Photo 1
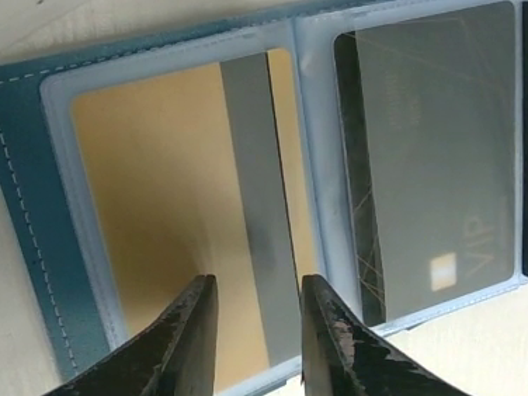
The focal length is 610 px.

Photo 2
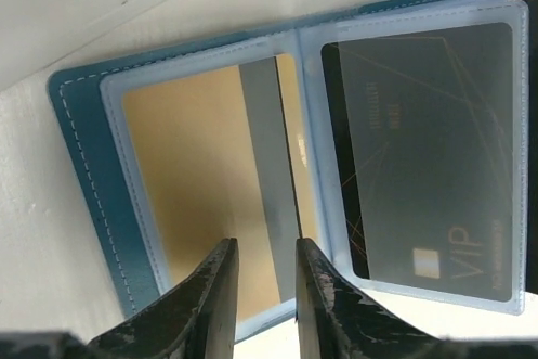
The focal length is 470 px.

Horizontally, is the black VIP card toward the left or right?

Right.

